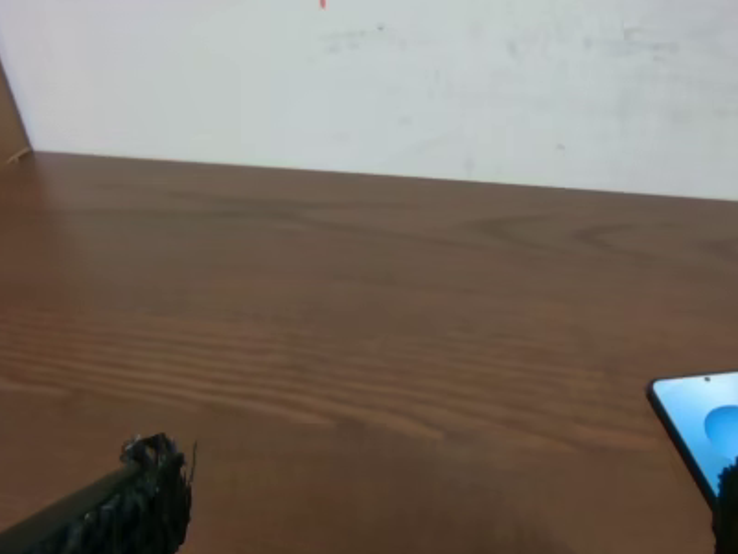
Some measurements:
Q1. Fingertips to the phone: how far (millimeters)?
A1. Approximately 287 mm.

